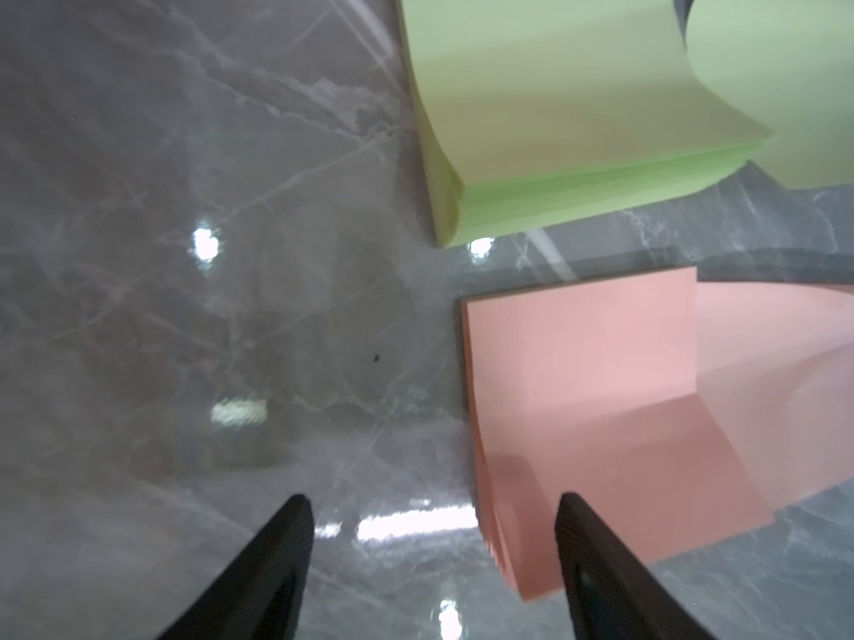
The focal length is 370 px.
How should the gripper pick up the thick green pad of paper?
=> Grip it by opposite sides of the whole stack, gently but firmly, so the sheets don't bend or pull apart.
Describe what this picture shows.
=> Two dark gripper fingers are over a shiny grey marbled surface with green and pink pads of paper and loose sheets beside them.
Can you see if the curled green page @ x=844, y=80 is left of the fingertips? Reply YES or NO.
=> NO
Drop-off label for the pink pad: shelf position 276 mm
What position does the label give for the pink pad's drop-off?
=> 276 mm
